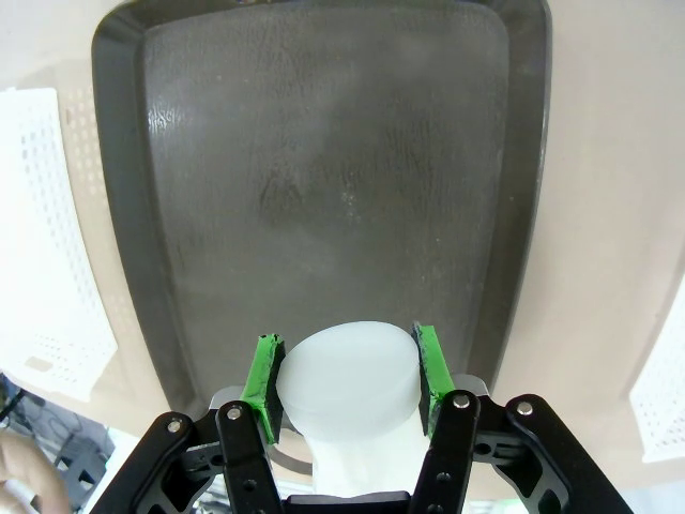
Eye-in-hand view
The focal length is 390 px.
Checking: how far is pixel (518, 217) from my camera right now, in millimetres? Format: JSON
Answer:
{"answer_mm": 223}
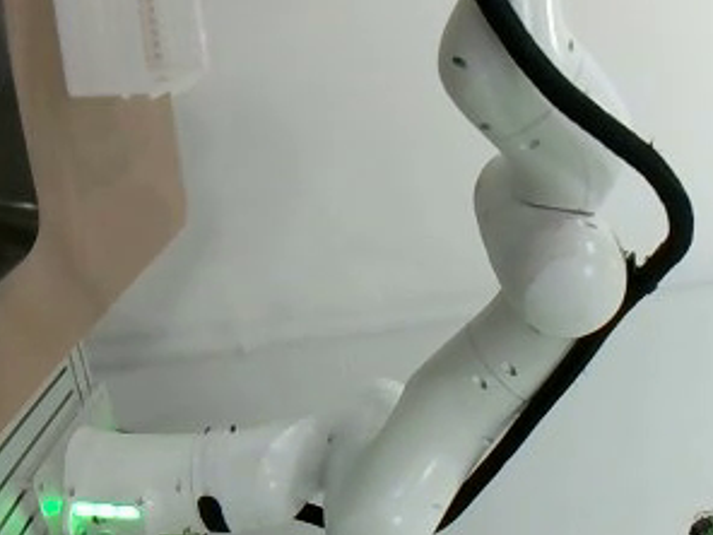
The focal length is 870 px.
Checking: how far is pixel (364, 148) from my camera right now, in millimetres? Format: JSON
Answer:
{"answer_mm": 1657}
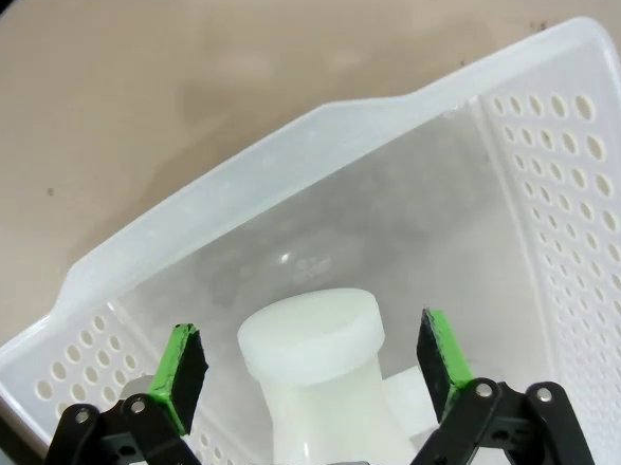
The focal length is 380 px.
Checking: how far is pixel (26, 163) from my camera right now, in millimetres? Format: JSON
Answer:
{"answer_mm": 143}
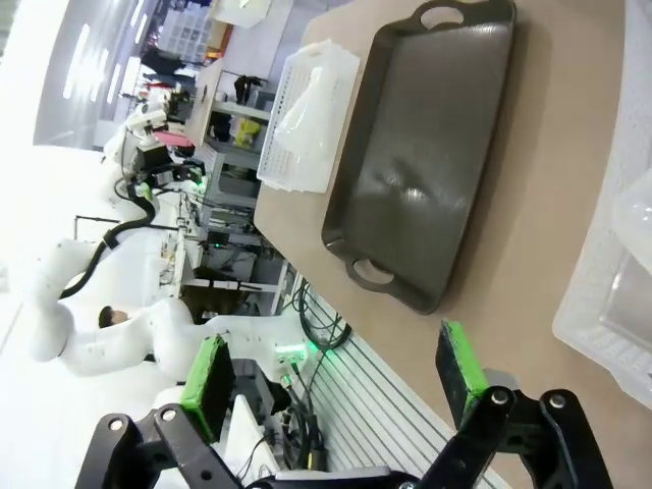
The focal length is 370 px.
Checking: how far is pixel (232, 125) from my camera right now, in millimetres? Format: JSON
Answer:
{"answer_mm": 3994}
